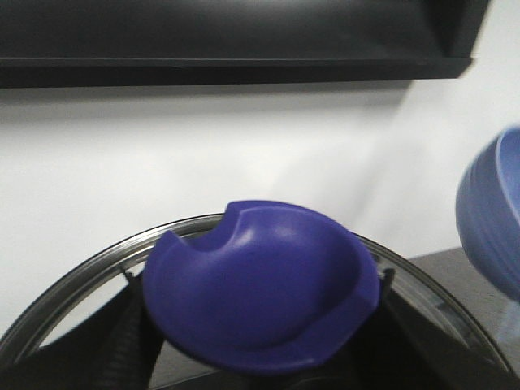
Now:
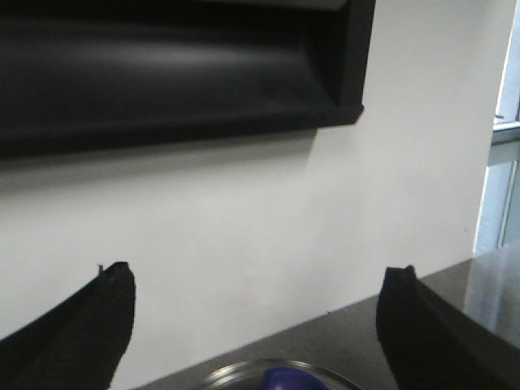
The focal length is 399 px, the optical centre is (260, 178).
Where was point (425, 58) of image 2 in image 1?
out of view
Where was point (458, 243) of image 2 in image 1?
out of view
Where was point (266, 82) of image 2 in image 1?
[375, 26]
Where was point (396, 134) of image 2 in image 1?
[495, 93]
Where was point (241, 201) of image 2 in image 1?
[328, 150]
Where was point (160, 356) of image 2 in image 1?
hidden
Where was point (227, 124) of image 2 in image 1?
[334, 69]
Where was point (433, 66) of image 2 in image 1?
out of view
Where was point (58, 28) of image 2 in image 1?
out of view
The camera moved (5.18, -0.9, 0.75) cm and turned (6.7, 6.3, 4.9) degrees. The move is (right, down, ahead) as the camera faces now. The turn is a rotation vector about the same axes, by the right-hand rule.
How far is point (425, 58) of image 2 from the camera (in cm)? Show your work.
In image 1: out of view, so can't triangulate
Depth by eye ≈ 57.9 cm
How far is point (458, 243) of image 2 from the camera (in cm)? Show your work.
In image 1: out of view, so can't triangulate
Depth by eye ≈ 74.5 cm
